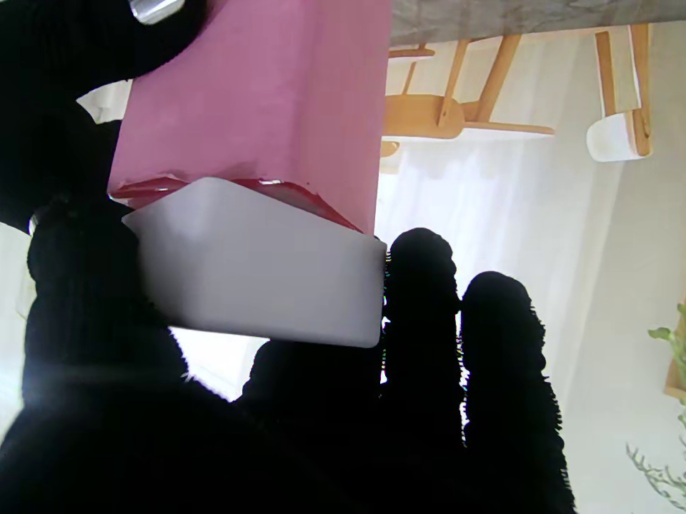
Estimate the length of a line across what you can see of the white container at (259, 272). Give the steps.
Real span ≈ 2.8 cm
Edges: (245, 334), (260, 194)
Span in the image = √((260 - 245)² + (334 - 194)²) = 141 px
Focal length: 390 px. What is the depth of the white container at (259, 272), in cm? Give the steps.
Depth = focal length × real span / span in the image = 390 × 2.8 / 141 = 7.7 cm
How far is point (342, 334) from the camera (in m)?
0.094
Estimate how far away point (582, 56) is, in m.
0.399
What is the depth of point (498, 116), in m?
0.431
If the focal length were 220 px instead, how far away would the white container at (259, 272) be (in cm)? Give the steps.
Depth = focal length × real span / span in the image = 220 × 2.8 / 141 = 4.4 cm
